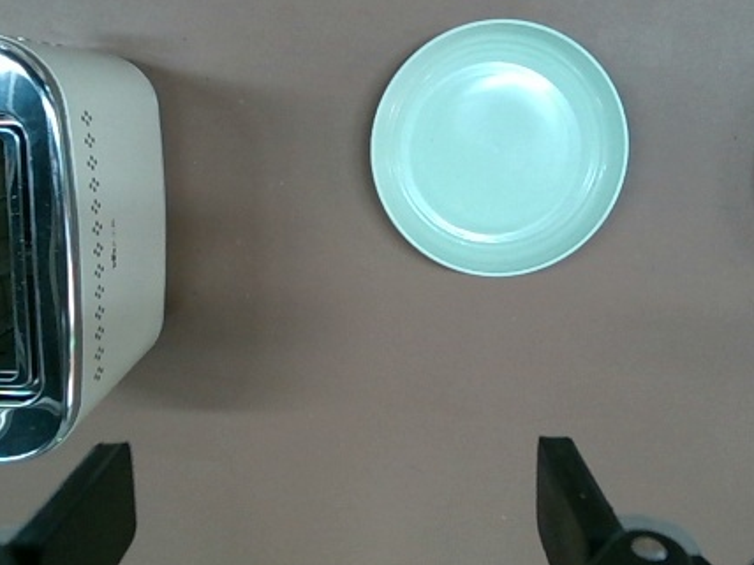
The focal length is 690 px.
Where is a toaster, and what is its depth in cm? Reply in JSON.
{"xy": [27, 141], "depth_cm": 36.9}
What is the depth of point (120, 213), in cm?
44.0
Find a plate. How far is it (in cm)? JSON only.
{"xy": [501, 127], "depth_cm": 54.2}
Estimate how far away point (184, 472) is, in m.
0.59
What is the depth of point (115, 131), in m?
0.44
